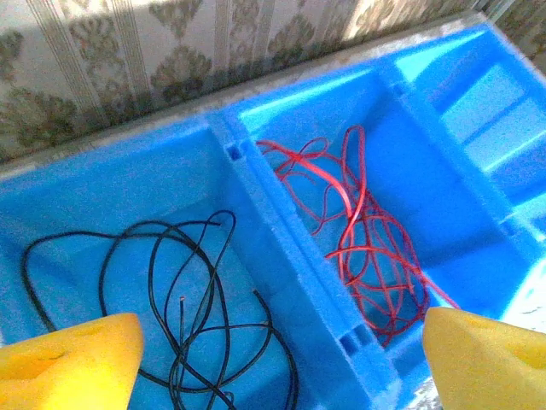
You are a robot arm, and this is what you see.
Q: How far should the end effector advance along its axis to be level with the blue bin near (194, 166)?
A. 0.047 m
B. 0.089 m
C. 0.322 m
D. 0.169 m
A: D
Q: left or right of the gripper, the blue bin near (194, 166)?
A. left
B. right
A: A
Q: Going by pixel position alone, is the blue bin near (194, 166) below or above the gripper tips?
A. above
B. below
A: A
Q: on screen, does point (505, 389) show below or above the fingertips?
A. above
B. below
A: B
